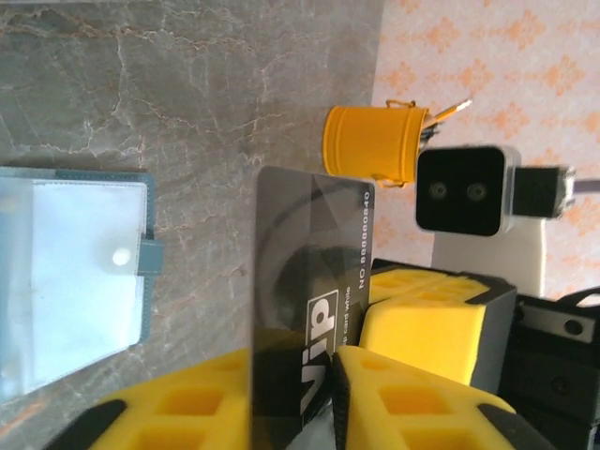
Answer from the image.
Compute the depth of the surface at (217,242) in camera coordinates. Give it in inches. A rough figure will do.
The surface at (217,242) sits about 12 inches away.
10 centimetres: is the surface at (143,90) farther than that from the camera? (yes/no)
Yes
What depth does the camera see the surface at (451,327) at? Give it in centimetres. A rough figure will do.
The depth is 11 centimetres.
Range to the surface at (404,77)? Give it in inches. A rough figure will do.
26 inches from the camera.
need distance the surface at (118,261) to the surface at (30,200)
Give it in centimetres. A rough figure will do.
5 centimetres or so.
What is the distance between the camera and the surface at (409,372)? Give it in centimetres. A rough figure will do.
About 7 centimetres.
